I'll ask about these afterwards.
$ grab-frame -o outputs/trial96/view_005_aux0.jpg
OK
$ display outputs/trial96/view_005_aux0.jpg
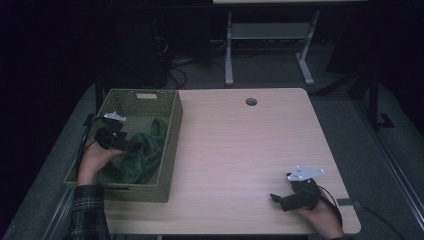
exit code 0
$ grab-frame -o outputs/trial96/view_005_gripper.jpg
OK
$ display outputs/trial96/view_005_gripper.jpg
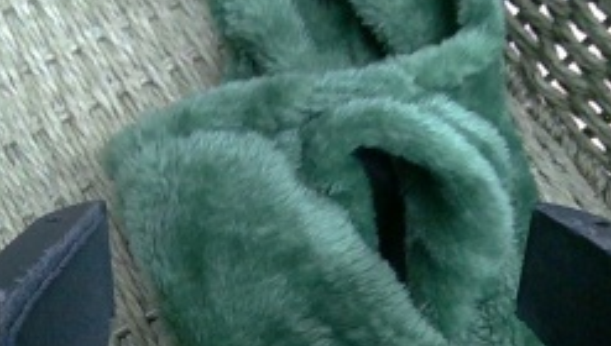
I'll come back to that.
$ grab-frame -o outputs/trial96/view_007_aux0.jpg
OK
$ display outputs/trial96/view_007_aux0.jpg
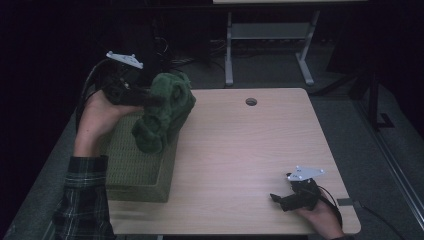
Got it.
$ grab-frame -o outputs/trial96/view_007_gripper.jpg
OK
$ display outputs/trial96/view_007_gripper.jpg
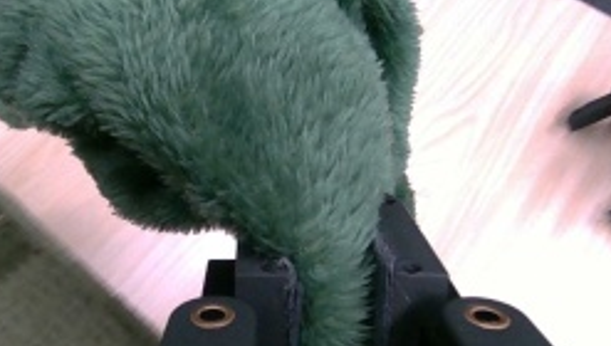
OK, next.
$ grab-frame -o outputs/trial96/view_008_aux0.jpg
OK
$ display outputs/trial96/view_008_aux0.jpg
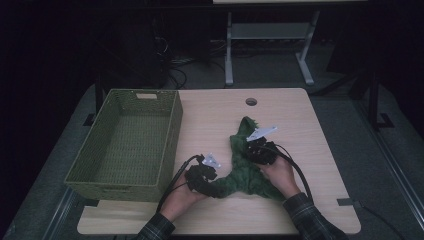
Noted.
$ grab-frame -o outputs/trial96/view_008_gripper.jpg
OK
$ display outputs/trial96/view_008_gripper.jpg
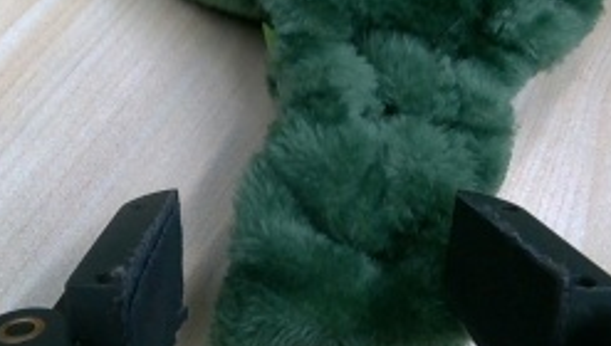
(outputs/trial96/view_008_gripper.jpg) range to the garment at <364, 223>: 9.5 centimeters
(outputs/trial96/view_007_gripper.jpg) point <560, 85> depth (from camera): 53.2 centimeters
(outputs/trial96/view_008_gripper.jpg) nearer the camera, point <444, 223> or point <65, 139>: Point <444, 223>
